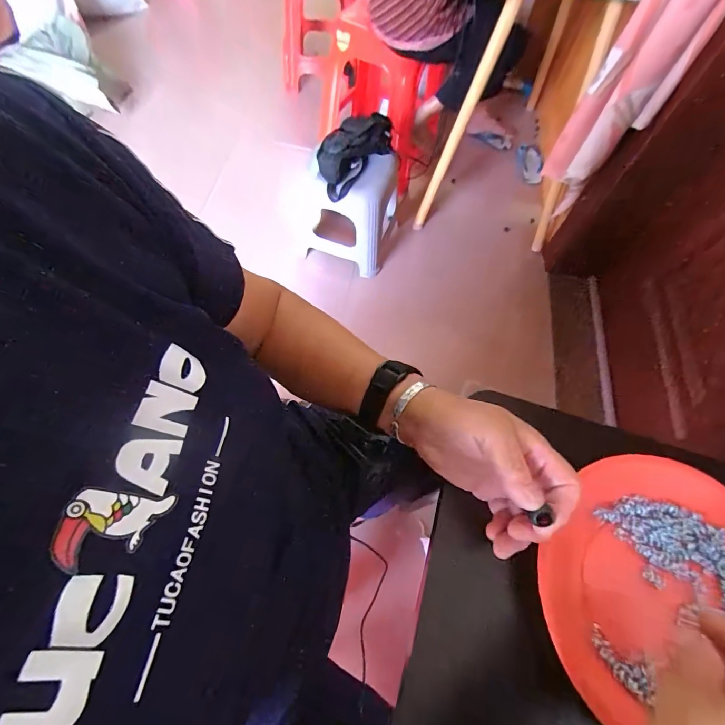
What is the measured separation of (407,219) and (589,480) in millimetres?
1435

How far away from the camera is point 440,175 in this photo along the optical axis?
1.284 meters

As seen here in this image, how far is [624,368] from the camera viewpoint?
126.4cm

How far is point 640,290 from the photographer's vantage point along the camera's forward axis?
119.9cm

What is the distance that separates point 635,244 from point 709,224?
0.629 feet

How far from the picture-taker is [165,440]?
0.194m

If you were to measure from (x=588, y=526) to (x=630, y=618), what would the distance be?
0.088 m

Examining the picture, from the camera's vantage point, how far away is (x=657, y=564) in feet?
0.964

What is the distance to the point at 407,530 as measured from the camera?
3.308 feet

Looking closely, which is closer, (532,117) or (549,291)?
(549,291)

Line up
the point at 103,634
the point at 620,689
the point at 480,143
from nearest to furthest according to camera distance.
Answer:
the point at 103,634 → the point at 620,689 → the point at 480,143

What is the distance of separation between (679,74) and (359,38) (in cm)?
89.8

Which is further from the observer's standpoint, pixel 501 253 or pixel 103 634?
pixel 501 253

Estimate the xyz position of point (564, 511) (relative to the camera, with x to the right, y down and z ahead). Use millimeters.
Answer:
(135, 99, 252)

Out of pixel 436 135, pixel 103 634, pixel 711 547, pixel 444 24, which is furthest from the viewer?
pixel 436 135

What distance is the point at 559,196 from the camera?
124.3cm

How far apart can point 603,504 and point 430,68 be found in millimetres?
1573

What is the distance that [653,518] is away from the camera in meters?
0.307

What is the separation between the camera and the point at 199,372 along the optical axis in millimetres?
213

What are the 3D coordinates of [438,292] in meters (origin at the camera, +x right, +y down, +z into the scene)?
(0.314, -0.290, 1.568)

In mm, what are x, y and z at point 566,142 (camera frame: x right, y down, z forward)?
(584, -629, 1081)

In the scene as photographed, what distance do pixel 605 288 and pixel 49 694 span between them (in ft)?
5.040
